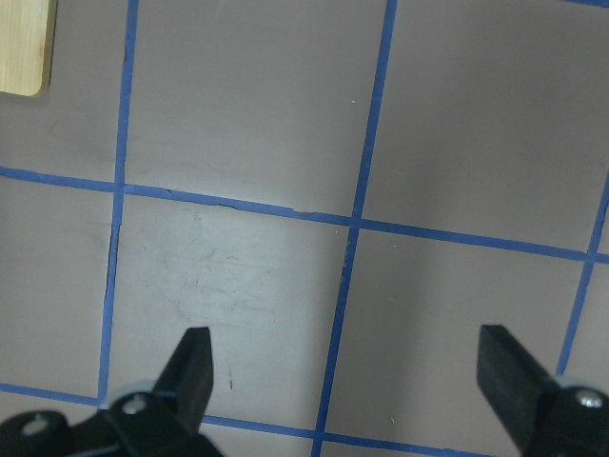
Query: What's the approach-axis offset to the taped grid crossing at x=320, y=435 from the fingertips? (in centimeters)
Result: 28.0 centimeters forward.
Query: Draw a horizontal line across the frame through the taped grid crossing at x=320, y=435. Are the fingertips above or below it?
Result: Above.
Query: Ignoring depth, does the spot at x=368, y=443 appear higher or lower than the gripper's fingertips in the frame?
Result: Lower.
